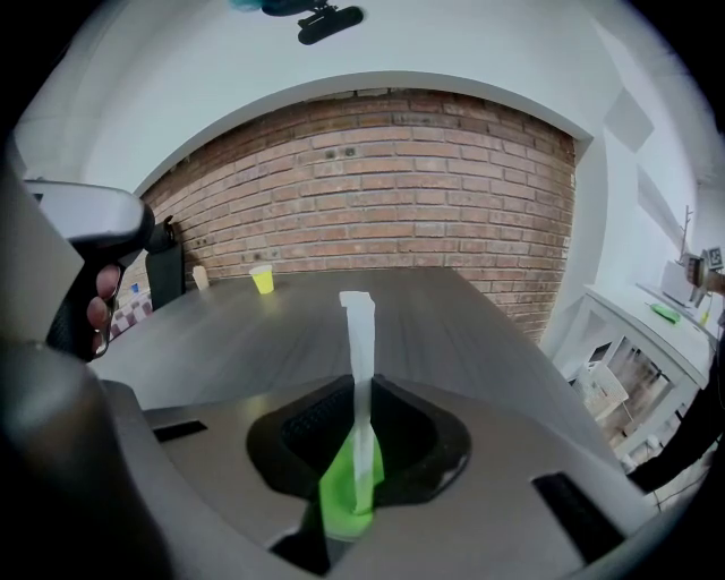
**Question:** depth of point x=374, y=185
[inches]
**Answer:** 21.5 inches

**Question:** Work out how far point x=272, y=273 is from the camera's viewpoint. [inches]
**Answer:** 28.2 inches

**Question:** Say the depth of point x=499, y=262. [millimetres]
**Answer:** 597 millimetres

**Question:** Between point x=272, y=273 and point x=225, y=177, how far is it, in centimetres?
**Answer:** 49.8 centimetres

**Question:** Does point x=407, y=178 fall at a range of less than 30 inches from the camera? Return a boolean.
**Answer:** true

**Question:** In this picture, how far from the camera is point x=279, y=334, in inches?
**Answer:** 12.5 inches

